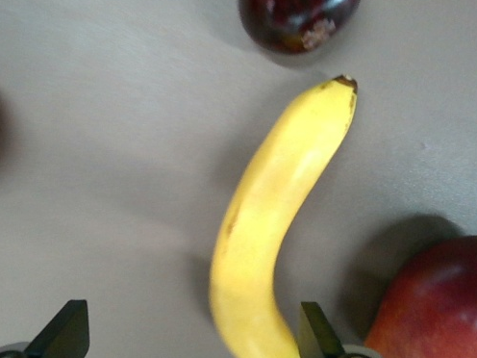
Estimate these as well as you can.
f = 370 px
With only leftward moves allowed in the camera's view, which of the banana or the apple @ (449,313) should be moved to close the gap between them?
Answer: the apple
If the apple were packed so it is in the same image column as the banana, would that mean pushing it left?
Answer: yes
